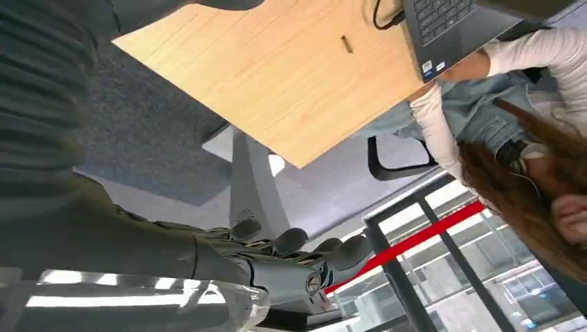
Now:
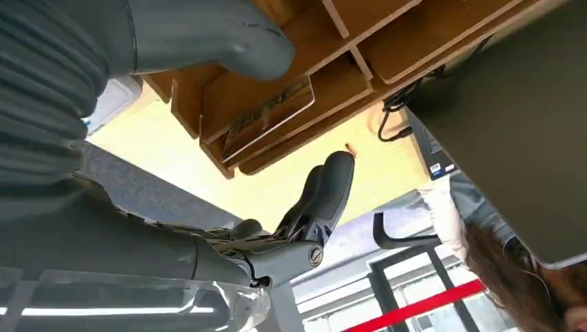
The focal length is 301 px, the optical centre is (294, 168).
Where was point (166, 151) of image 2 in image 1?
[171, 43]
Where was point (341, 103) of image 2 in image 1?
out of view
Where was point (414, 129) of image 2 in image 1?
[407, 14]
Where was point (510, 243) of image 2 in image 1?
[501, 152]
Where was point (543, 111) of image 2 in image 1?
out of view
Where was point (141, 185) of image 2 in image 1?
[133, 155]
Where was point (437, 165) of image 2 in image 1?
[429, 63]
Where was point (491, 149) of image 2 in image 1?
out of view
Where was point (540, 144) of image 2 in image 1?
out of view
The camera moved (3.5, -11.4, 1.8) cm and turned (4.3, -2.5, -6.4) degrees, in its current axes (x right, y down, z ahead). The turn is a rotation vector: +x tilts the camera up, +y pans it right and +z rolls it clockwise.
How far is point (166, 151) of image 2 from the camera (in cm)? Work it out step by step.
Match in image 1: (171, 43)
Lens distortion: small
Without the rotation = (171, 43) rotated by (-4.3, 2.5, 6.4) degrees = (202, 59)
Parallax in y = 59 - 151 = -92 px
Pixels from centre = 59 - 168 = -109 px
Depth = (focal length · move down - pixels from centre · move ahead) / parallax = (301 · (-11.4) - (-109) · 1.8) / (-92) = (-3431.4 - (-196.2)) / (-92) = -3235.2 / (-92) = 35.2 cm
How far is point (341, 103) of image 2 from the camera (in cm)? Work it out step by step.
Match in image 1: out of view, so can't triangulate
Estimated depth ≈ 16.7 cm
